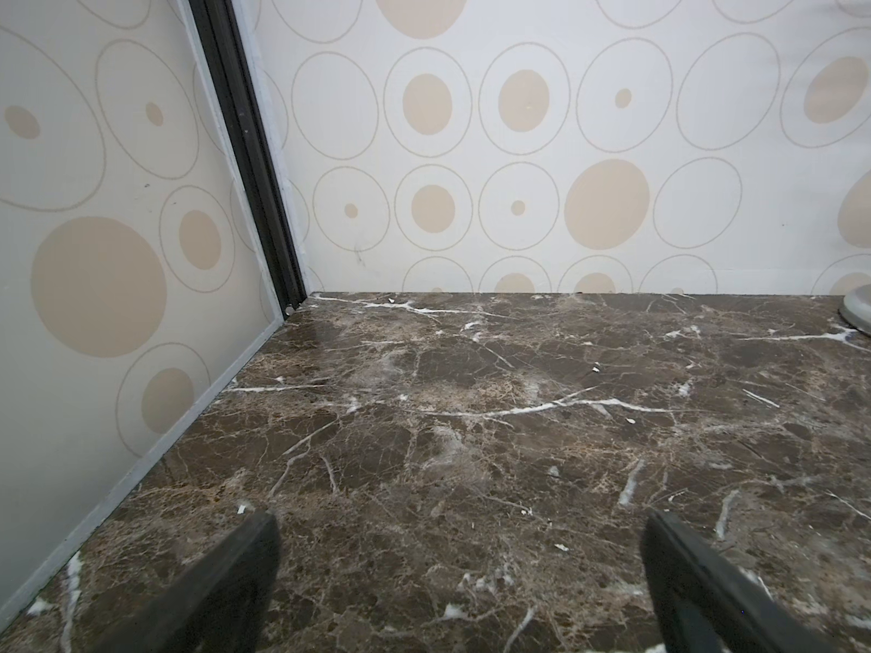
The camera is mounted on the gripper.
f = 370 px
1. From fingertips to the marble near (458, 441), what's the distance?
18.4 centimetres
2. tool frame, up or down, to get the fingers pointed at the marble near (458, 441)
down
